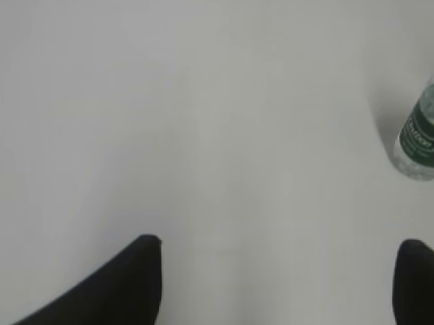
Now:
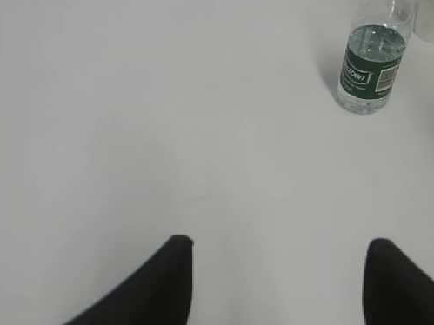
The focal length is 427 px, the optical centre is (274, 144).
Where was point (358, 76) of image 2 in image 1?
[424, 142]
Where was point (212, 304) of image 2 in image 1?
out of view
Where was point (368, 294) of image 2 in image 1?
on the gripper
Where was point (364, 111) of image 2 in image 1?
[419, 177]
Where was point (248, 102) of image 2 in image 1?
[291, 140]
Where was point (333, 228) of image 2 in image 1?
[366, 315]
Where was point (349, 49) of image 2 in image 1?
[419, 109]
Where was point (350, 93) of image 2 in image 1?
[410, 156]
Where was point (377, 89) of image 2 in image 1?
out of view
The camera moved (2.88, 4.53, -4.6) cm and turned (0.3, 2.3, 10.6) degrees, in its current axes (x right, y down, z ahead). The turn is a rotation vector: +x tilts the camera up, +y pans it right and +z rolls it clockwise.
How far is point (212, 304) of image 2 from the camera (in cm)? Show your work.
In image 1: out of view, so can't triangulate
Estimated depth ≈ 33.8 cm
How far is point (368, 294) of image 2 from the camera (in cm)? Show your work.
In image 1: it moves with the camera, so can't triangulate
Estimated depth ≈ 11.5 cm
